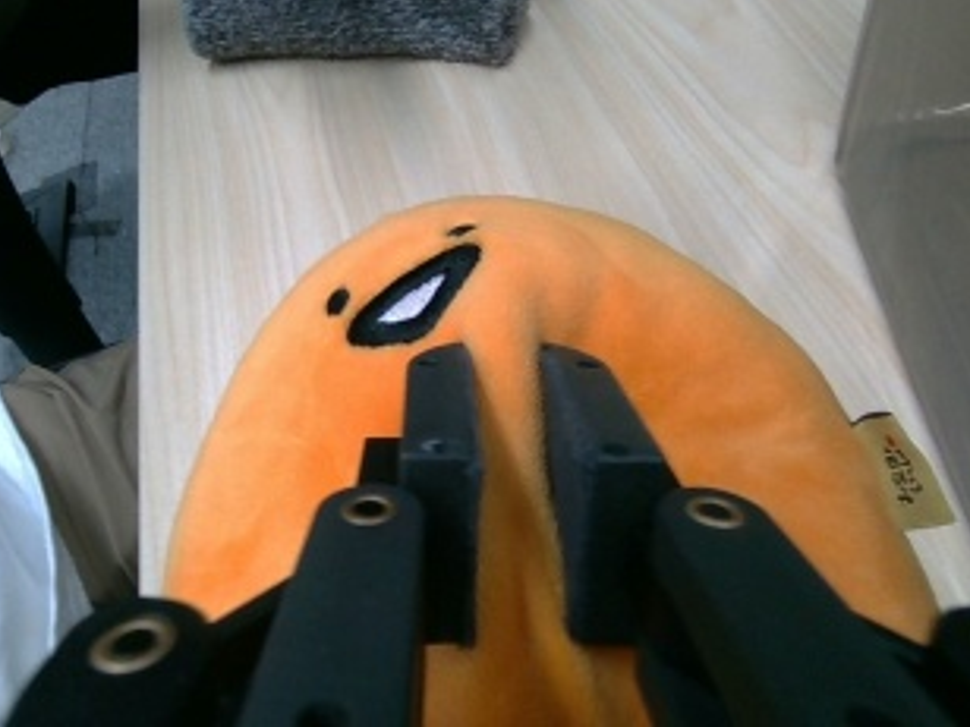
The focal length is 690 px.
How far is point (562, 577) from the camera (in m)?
0.083
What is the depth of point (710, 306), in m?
0.135
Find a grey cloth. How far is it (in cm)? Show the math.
Pixel: (357, 14)
Edges: (187, 18), (524, 18)
Span in the image = 524 - 187 = 337 px
Real span ≈ 15.1 cm
Distance = focal length * real span / span in the image = 690 * 15.1 / 337 = 30.9 cm
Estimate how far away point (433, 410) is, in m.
0.084
